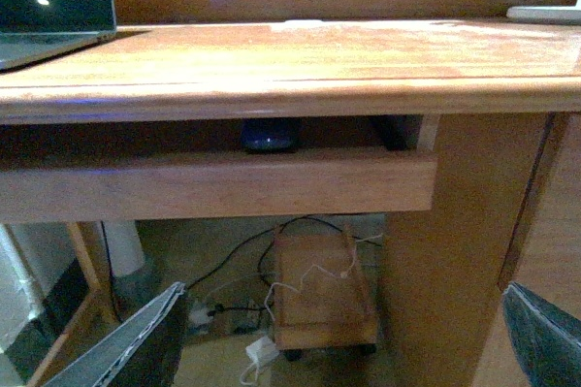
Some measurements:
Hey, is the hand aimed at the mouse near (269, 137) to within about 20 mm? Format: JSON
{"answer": false}

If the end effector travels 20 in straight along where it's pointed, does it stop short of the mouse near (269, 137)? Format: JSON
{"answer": false}

